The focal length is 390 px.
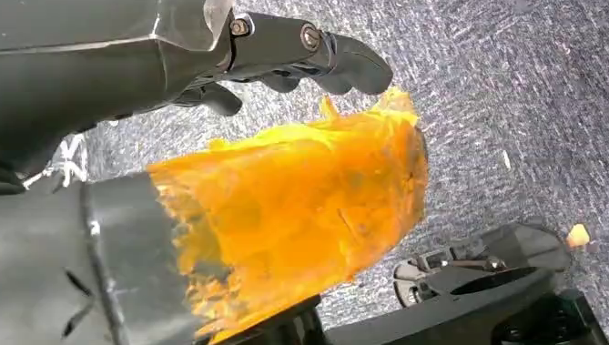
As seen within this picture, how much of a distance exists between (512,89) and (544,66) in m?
0.041

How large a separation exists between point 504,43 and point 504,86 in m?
0.055

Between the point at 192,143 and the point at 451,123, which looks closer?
the point at 451,123

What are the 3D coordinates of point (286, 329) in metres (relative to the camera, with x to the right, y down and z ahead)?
(-0.006, 0.051, 0.126)

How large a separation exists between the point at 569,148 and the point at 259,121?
47.3 centimetres

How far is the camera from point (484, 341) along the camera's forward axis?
14.5 centimetres

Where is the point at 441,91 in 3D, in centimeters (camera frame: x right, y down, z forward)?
(18.7, -11.2, 54.5)

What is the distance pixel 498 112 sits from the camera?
0.503m

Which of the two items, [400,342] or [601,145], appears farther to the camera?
[601,145]

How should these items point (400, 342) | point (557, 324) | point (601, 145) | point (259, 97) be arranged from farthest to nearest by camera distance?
1. point (259, 97)
2. point (601, 145)
3. point (557, 324)
4. point (400, 342)

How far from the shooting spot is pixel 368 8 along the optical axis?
606mm

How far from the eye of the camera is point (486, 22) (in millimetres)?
513

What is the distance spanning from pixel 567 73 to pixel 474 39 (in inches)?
4.63

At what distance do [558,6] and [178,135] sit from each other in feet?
2.280

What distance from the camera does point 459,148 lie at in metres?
0.532

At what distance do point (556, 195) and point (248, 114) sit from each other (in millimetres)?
501

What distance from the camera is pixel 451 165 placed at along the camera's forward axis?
53.7 cm

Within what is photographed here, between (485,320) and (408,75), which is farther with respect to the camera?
(408,75)

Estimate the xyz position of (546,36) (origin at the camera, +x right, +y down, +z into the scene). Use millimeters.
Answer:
(289, -162, 475)

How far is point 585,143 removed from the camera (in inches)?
17.75

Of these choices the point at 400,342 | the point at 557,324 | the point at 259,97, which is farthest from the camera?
the point at 259,97

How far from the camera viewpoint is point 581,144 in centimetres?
45.3

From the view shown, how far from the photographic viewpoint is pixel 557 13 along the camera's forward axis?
47.0 cm
